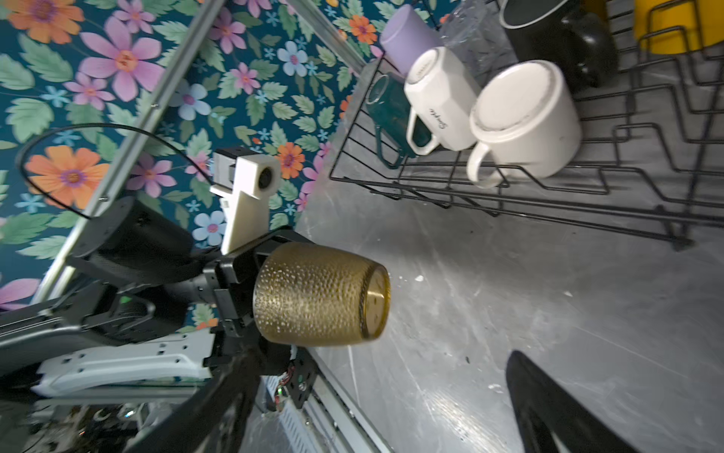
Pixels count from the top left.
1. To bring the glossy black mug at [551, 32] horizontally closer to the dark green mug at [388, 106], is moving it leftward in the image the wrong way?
No.
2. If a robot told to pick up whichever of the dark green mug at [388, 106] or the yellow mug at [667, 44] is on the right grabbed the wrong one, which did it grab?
The dark green mug.
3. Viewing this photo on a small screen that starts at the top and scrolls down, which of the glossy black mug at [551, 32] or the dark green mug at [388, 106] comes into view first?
The glossy black mug.
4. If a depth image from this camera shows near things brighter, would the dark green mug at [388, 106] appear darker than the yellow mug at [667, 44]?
Yes.
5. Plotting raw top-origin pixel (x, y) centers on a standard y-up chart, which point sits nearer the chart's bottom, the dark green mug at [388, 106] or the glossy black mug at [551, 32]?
The glossy black mug.
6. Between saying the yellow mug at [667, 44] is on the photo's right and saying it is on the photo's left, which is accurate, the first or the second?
The first.
